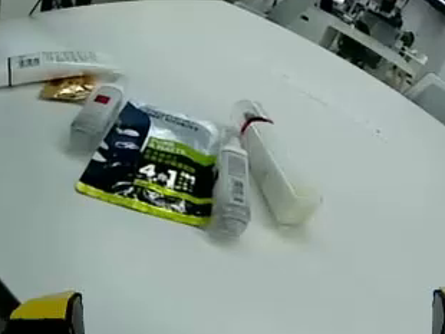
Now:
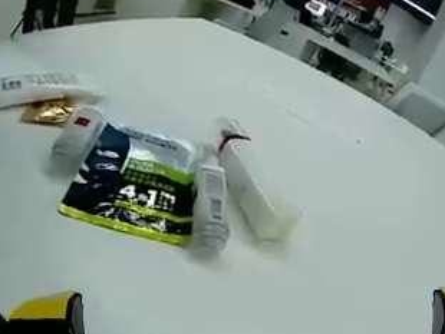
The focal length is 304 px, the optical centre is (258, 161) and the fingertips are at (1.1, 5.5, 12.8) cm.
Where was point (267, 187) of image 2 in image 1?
[288, 170]
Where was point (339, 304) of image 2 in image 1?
[355, 293]
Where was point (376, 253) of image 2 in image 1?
[392, 243]
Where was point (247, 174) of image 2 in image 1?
[269, 157]
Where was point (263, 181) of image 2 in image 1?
[285, 164]
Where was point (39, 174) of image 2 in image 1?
[57, 151]
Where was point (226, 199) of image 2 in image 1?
[247, 182]
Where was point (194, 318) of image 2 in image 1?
[211, 302]
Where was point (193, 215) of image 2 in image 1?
[213, 197]
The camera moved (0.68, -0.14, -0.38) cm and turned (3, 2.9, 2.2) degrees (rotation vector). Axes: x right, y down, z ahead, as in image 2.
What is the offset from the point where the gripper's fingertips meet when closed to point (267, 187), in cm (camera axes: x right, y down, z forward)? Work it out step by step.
Match in image 1: (288, 170)
Lens distortion: small
With the camera's turn undone = (288, 170) rotated by (-3, -2.9, -2.2) degrees = (273, 185)
Parallax in x = 273 - 267 = 6 px, too small to triangulate
Depth by eye ≈ 28.9 cm
Right of the camera = (x - centre x) · depth / focal length = (267 - 258) · 28.9 / 304 = 0.9 cm
Down from the camera = (y - centre y) · depth / focal length = (187 - 161) · 28.9 / 304 = 2.5 cm
Offset = (right, down, depth) - fingertips = (0.9, 2.5, 28.9) - (1.1, 5.5, 12.8) = (-0.2, -3.0, 16.1) cm
Is that point where the fingertips would close? no
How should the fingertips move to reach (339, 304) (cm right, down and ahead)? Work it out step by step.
Match in image 1: (355, 293)
Lens distortion: too large to triangulate
Depth by eye ≈ 25.0 cm
Right of the camera ≈ 7.5 cm
Down from the camera ≈ 13.2 cm
Offset = (right, down, depth) - fingertips = (7.5, 13.2, 25.0) - (1.1, 5.5, 12.8) = (6.4, 7.7, 12.2) cm
Is that point where the fingertips would close? no
